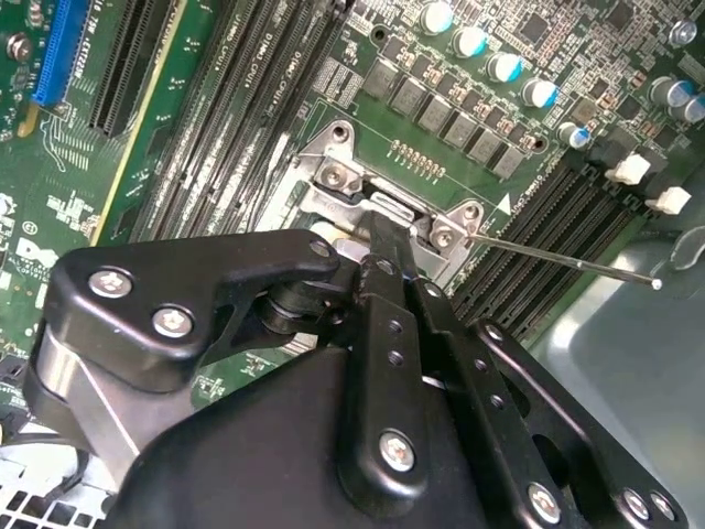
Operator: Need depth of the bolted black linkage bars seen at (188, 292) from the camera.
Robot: About 7.6 cm.
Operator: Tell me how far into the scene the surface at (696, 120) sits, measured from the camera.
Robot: 14.3 cm.
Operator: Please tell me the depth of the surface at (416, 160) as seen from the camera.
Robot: Looks like 15.5 cm.
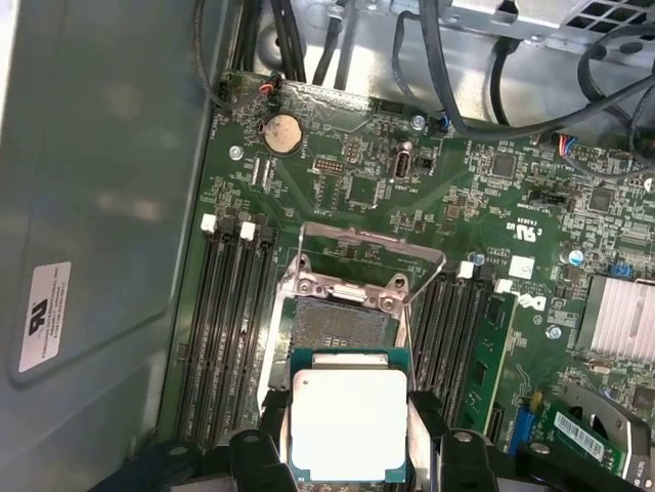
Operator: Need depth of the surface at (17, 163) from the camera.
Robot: About 8.8 cm.
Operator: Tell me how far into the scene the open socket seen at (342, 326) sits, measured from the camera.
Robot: 22.6 cm.
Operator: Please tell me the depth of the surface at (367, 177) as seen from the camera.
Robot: Looks like 22.5 cm.
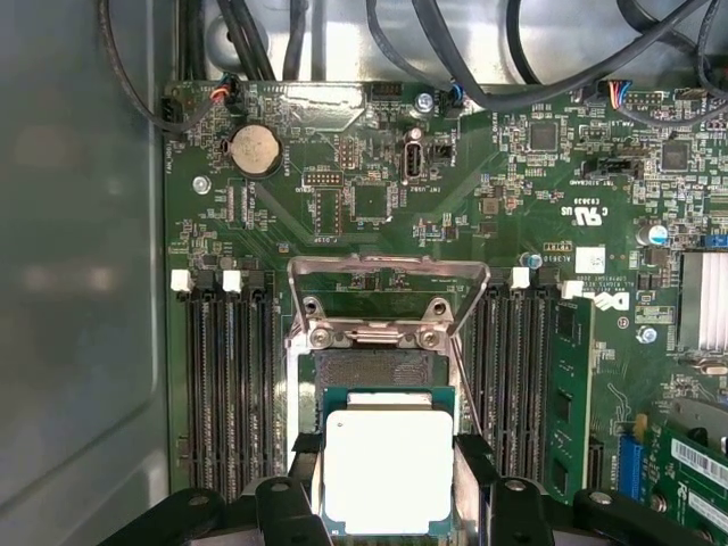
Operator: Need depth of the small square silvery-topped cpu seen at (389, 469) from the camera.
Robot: About 14.5 cm.
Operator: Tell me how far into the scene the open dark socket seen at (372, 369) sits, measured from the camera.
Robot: 19.0 cm.
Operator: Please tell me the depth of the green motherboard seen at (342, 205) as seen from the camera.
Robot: Looks like 19.5 cm.
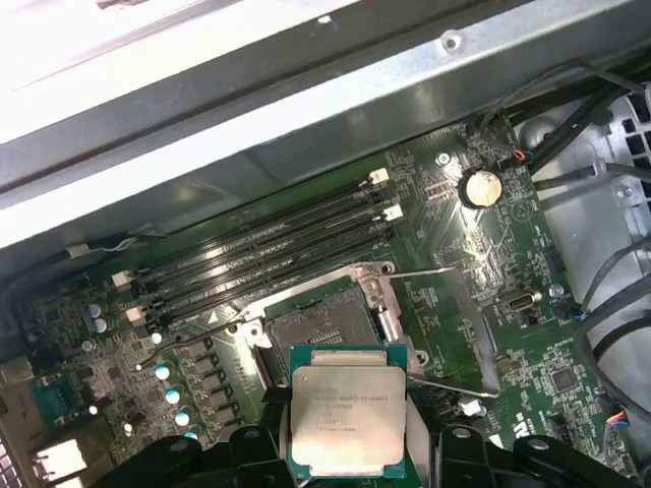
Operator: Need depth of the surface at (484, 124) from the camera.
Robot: About 20.7 cm.
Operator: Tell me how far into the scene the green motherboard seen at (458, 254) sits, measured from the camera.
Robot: 23.2 cm.
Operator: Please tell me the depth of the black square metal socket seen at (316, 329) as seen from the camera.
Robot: Looks like 23.1 cm.
